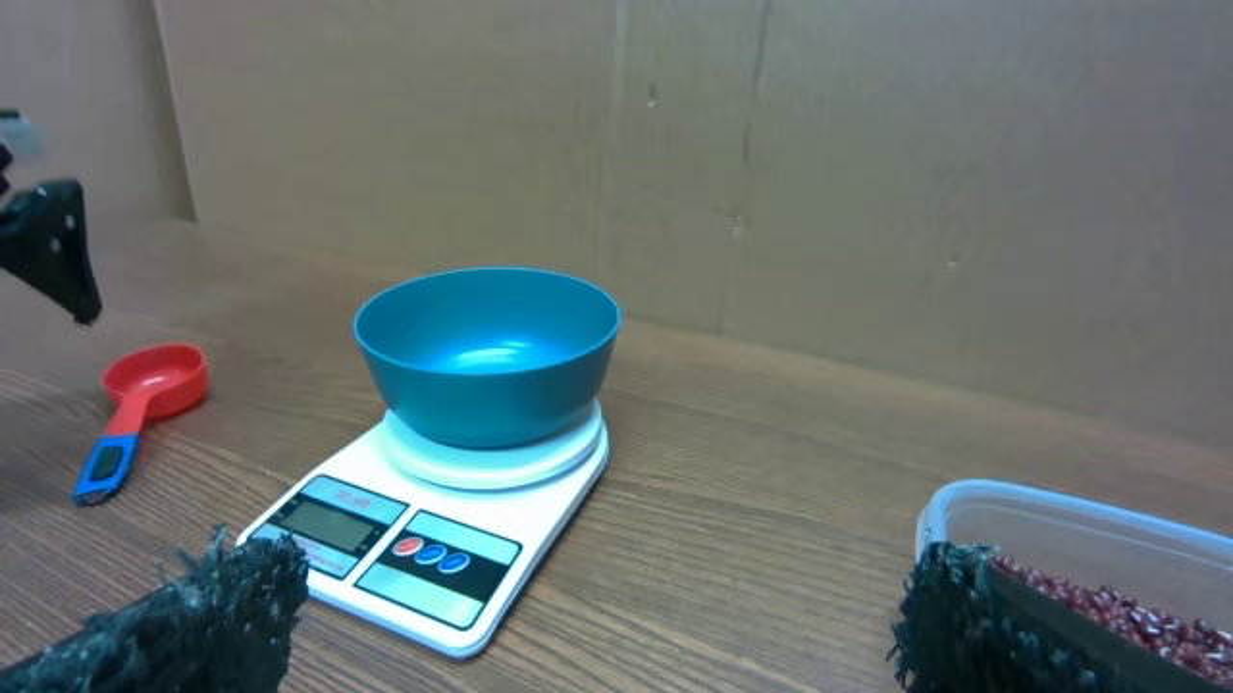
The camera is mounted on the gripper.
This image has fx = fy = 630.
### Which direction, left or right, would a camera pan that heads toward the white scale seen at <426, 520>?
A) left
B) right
A)

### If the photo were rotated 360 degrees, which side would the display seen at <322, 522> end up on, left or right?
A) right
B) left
B)

